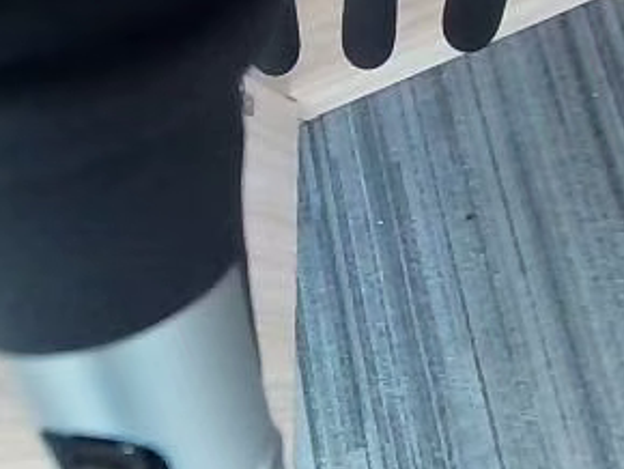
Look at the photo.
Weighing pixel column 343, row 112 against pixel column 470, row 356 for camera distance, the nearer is pixel column 470, row 356.
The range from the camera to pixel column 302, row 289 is 73.0 cm.
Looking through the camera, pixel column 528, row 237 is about 61.4 cm away.
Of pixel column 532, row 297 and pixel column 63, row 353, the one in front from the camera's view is pixel column 63, row 353.
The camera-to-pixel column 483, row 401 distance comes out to 61.4 cm.
